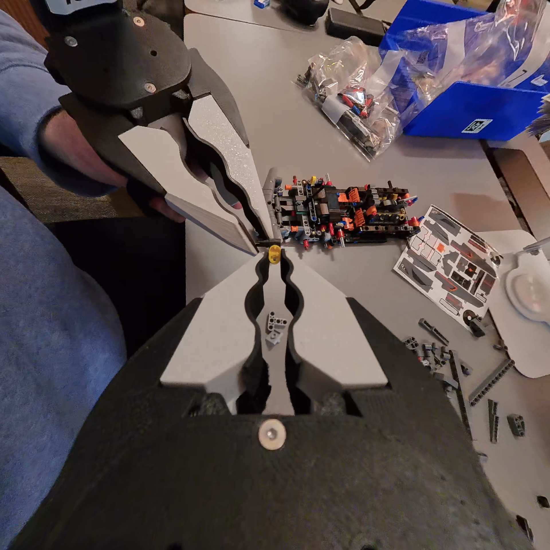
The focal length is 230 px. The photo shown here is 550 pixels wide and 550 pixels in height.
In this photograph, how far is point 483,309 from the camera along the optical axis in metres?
0.343

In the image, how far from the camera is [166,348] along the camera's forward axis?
73mm

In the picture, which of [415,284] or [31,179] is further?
[31,179]

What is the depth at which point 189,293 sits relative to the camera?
272mm

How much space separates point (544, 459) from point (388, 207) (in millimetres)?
374

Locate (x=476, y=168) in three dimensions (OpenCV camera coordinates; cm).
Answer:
(39.3, -20.7, 45.0)

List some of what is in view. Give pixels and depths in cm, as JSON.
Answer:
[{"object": "sticker sheet", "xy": [446, 261], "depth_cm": 35.9}, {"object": "short black pin", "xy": [263, 241], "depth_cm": 15.8}, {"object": "parts bag", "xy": [348, 92], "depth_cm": 39.6}, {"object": "blue bin", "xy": [476, 110], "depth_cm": 40.1}]

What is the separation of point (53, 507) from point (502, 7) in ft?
1.872

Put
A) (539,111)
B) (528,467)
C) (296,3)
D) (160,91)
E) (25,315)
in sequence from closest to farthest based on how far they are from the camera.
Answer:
(160,91) → (25,315) → (528,467) → (539,111) → (296,3)

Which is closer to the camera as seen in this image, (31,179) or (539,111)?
(539,111)

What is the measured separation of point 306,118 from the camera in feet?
1.327

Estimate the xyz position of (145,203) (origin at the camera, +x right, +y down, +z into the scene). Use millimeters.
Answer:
(-93, -51, 165)

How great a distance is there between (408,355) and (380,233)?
30.2 cm

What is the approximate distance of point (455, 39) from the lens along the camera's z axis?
44.6 centimetres

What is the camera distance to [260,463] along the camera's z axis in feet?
0.148

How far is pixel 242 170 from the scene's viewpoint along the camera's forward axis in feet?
0.491

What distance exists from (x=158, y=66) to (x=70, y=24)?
45 mm

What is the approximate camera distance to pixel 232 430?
5.0 cm
